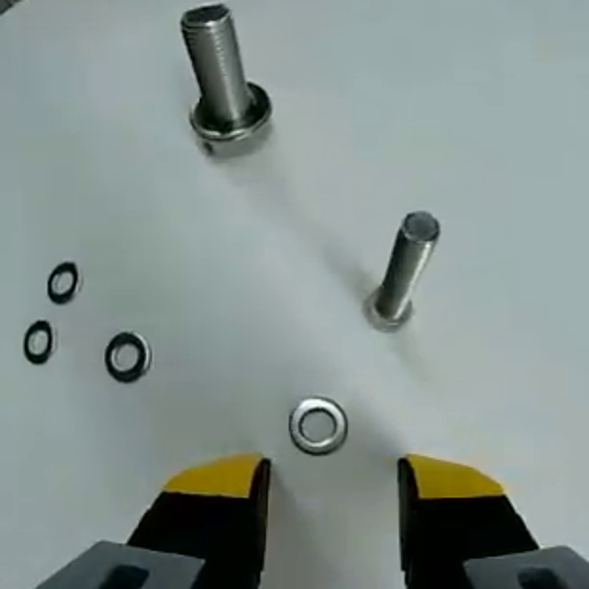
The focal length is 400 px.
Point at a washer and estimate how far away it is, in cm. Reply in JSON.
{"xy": [318, 426], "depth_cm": 12.7}
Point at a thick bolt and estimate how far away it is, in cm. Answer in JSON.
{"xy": [223, 75], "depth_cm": 13.5}
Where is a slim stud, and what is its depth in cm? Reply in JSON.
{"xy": [403, 270], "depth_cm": 10.2}
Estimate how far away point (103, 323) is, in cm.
14.1
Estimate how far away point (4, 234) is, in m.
0.159
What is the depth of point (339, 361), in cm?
13.5
